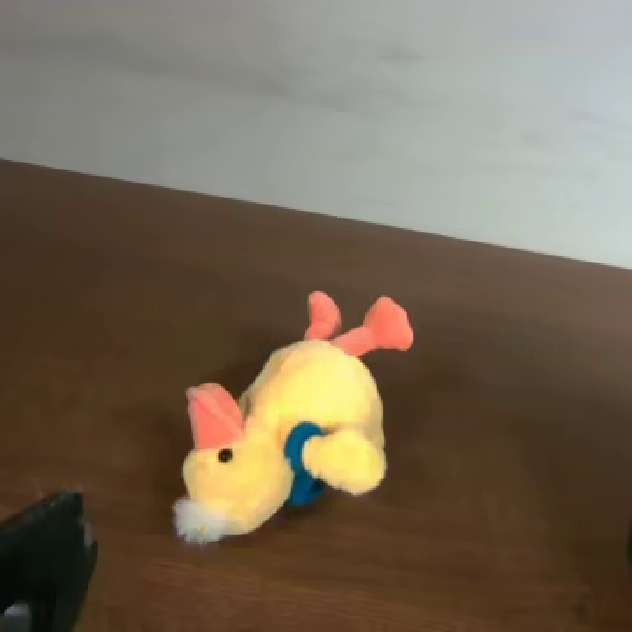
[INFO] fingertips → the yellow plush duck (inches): 7.0
